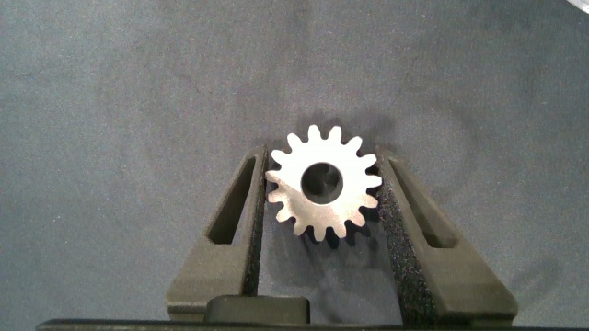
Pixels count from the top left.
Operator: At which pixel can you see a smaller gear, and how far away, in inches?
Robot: (322, 183), 4.9 inches
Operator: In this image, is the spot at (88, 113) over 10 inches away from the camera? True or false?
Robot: False.
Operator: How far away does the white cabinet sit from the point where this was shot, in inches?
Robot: Not in this picture.
